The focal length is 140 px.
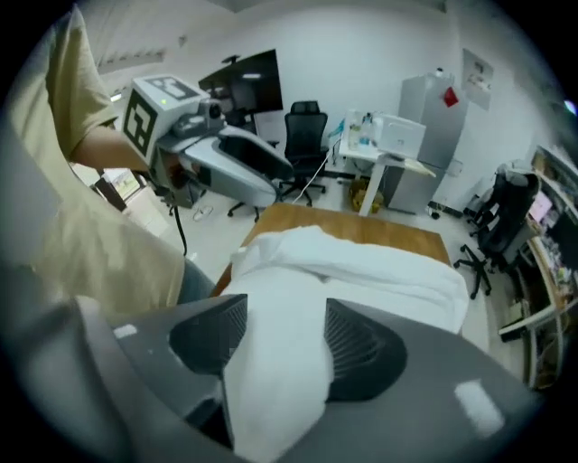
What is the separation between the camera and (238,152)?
0.580 ft

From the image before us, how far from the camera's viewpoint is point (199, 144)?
0.114 meters

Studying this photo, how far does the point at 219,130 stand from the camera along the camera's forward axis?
0.144m
